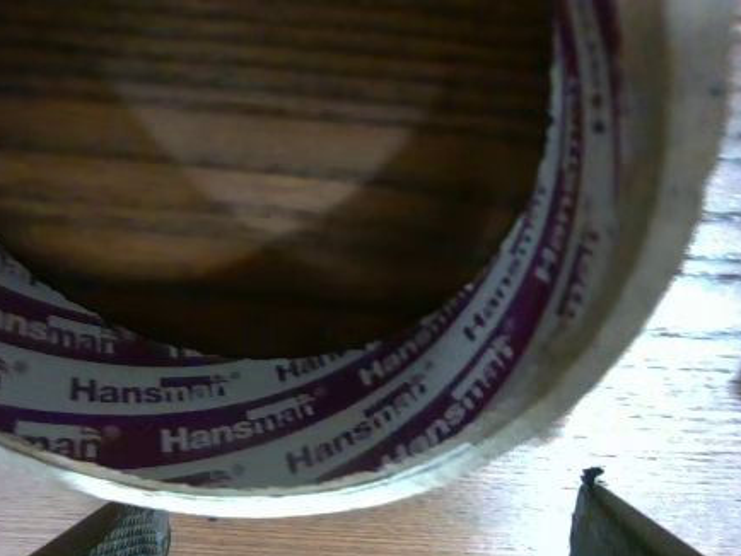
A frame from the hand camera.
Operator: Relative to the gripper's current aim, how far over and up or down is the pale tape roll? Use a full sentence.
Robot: To center the pale tape roll on the tool axis, the gripper moves 2.7 centimeters to the left and 2.3 centimeters up.
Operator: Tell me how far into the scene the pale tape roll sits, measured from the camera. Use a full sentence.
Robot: Measured from the camera, the pale tape roll is 7.7 centimeters away.
